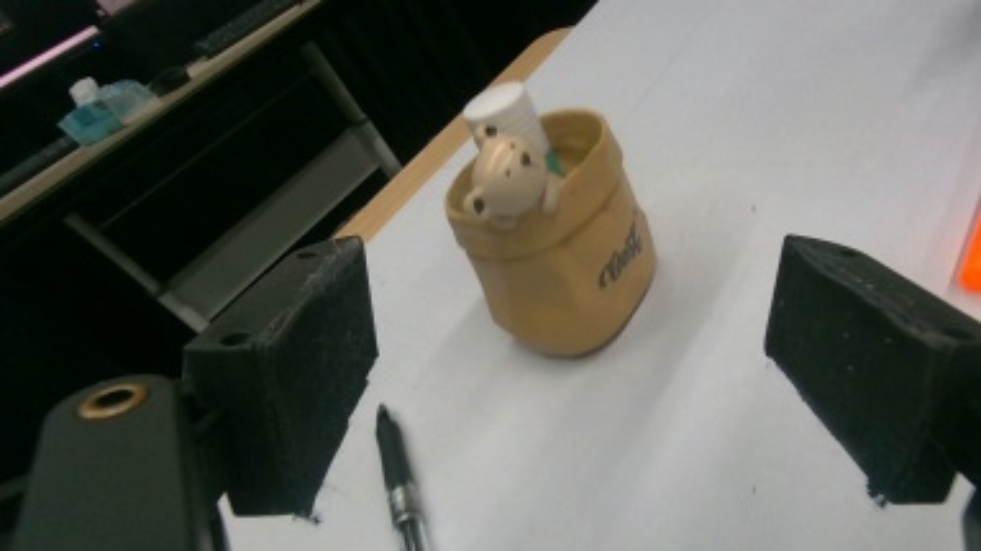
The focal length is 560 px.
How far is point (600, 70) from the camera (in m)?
0.459
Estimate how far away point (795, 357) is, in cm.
10.0
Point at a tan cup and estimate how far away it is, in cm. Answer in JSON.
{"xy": [567, 265], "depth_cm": 21.5}
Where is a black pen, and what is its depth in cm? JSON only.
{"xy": [398, 485], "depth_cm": 22.8}
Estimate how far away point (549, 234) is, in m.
0.207
